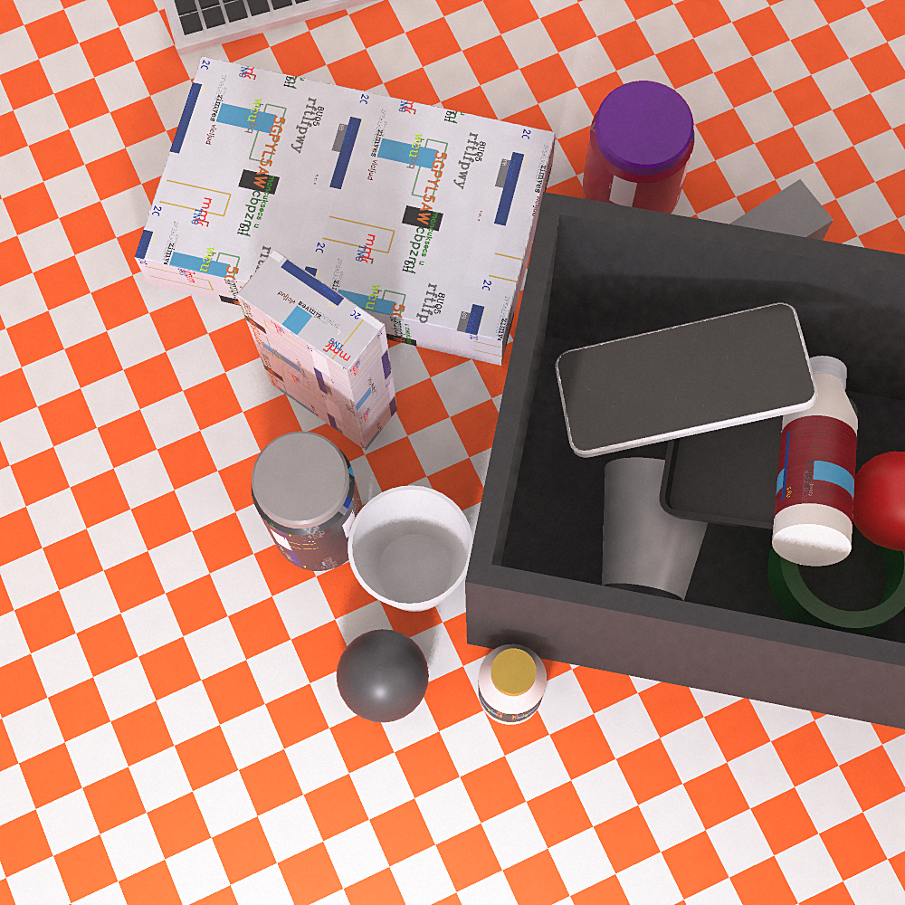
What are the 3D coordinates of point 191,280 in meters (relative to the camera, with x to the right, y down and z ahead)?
(-0.200, -0.132, 1.178)

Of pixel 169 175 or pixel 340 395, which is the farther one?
pixel 169 175

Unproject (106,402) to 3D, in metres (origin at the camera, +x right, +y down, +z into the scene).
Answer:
(-0.266, -0.039, 1.185)

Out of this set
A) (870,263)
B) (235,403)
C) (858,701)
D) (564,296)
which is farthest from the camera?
(235,403)

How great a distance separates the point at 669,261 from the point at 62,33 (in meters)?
0.58

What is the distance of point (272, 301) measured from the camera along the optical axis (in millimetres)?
1014

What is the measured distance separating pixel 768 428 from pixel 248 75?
49.2cm

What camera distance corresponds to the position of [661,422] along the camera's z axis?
0.99 m

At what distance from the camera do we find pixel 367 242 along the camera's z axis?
3.810 feet

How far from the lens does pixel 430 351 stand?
46.99 inches

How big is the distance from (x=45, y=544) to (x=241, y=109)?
1.200 feet

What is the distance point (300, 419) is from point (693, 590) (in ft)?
1.06

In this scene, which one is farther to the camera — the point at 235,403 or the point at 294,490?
the point at 235,403

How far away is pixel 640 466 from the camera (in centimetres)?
108.1

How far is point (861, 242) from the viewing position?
121.4 cm

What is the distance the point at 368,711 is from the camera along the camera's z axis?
41.99 inches

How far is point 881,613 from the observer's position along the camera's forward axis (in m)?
1.08
